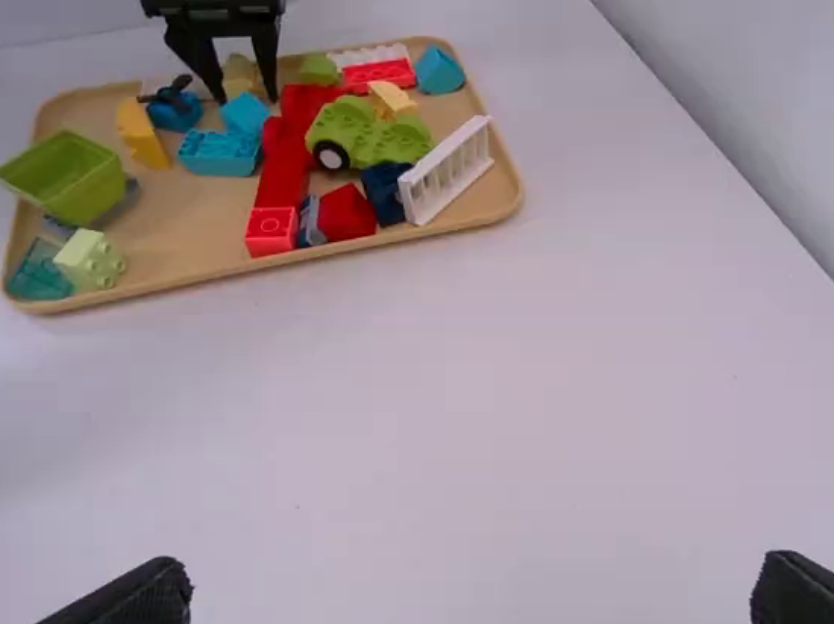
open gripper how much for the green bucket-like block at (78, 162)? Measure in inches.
3

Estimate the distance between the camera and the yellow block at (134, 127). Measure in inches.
18

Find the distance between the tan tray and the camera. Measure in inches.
17

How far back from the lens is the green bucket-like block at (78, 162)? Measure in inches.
18

